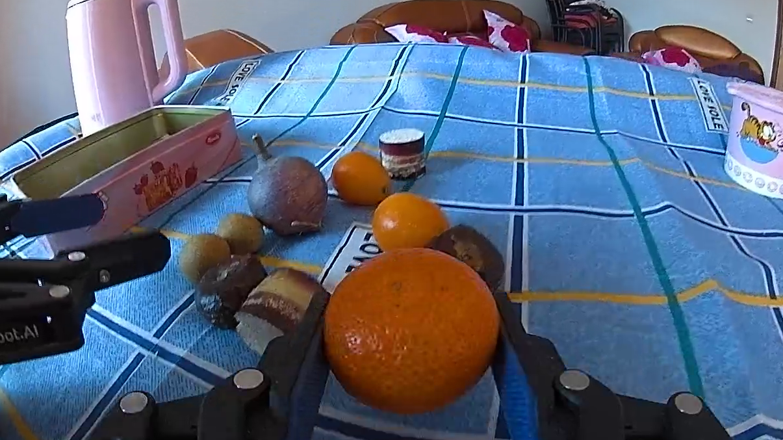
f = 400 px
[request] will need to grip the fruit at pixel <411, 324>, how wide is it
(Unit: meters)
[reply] Best guess: 0.042 m.
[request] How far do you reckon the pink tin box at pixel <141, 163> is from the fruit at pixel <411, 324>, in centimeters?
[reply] My estimate is 26.0 cm.
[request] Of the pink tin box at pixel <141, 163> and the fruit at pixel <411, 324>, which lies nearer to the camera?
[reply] Pretty sure it's the fruit.
